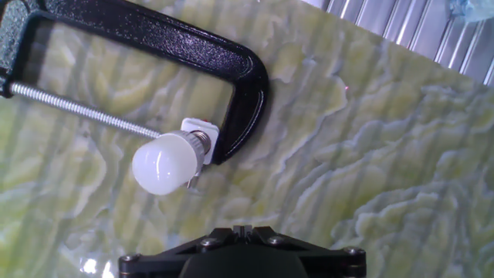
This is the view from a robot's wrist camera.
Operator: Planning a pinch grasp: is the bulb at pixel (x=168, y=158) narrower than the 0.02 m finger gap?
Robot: no
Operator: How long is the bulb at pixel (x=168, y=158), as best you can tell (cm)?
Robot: about 6.6 cm
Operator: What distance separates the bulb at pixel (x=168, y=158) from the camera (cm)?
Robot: about 29.5 cm
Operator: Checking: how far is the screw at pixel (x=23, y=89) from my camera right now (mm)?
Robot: about 354 mm
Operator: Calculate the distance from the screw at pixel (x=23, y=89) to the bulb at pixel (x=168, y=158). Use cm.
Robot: about 18.3 cm
